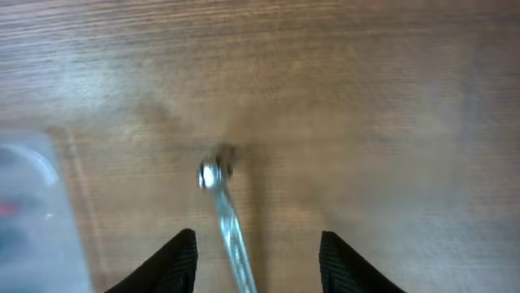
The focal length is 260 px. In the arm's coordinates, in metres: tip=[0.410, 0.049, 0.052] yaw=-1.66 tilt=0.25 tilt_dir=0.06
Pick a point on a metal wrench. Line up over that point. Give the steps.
Metal wrench: at (215, 171)
Spot straight below the gripper: (261, 185)
Offset right in the image ≈ -0.022 m
Offset up in the image ≈ 0.017 m
Image right, in the arm's axes = (cos(yaw), sin(yaw)) = (cos(-1.66), sin(-1.66)) = (-0.089, -0.996)
Image up, in the arm's axes = (-sin(yaw), cos(yaw)) = (0.996, -0.089)
Move = offset right * image right + offset up * image up = -0.022 * (-0.089, -0.996) + 0.017 * (0.996, -0.089) = (0.019, 0.020) m
Target = tip + move = (0.410, 0.049) + (0.019, 0.020) = (0.429, 0.069) m
Length of the move = sqrt(0.019^2 + 0.020^2) = 0.028 m
Lined up already (within 0.02 m)? 0.028 >= 0.02, so no
